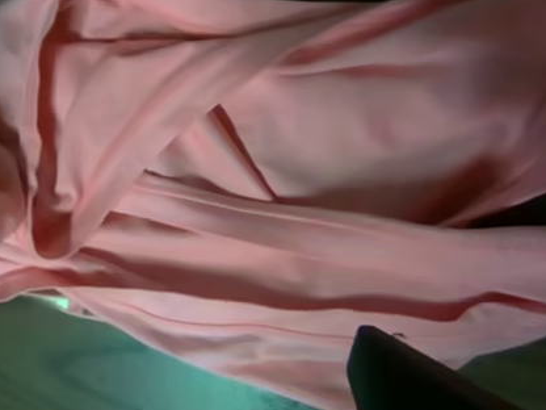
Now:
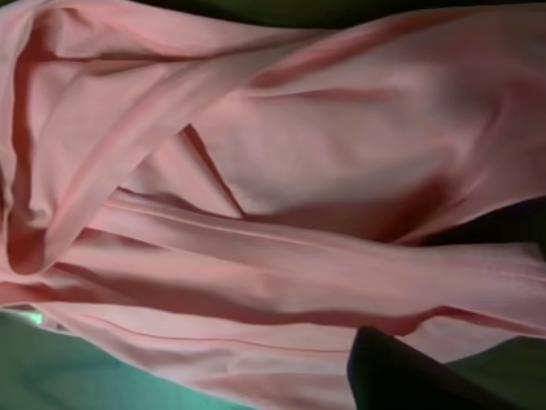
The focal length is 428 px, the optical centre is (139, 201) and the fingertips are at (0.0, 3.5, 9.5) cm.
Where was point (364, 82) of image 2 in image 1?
[405, 57]
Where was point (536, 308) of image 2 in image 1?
out of view
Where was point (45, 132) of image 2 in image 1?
[71, 115]
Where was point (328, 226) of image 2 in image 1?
[366, 208]
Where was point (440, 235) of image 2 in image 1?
[490, 217]
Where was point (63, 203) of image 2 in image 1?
[89, 187]
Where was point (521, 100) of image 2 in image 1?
out of view
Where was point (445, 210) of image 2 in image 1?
[496, 192]
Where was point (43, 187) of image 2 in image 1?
[70, 171]
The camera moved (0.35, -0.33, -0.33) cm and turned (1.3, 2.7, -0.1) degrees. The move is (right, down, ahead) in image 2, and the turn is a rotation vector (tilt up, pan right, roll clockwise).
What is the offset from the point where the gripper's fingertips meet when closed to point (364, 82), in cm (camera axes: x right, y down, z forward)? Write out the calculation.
Same point in image 1: (405, 57)
Lens distortion: small, but the shift is too small to rely on once the turn is undone
Depth by eye ~ 17.4 cm
Right of the camera ~ 9.3 cm
Down from the camera ~ -4.9 cm
Offset = (right, down, depth) - fingertips = (9.3, -4.9, 17.4) - (0.0, 3.5, 9.5) = (9.3, -8.4, 7.9) cm
Would closing now pinch that exact spot? no
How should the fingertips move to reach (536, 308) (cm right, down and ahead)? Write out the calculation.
Same point in image 1: out of view, so can't triangulate
Depth by eye ~ 13.9 cm
Right of the camera ~ 13.1 cm
Down from the camera ~ 3.5 cm
Offset = (right, down, depth) - fingertips = (13.1, 3.5, 13.9) - (0.0, 3.5, 9.5) = (13.1, 0.0, 4.4) cm
Would closing now pinch that exact spot? no
